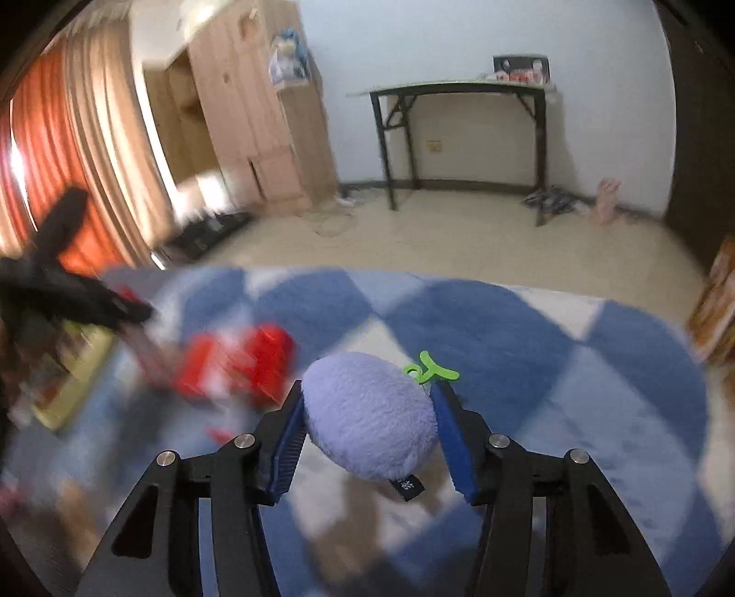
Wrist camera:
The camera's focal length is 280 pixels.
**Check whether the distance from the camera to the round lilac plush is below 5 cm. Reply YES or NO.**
NO.

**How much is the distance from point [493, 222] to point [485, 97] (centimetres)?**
82.3 cm.

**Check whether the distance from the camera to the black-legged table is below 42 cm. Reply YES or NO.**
NO.

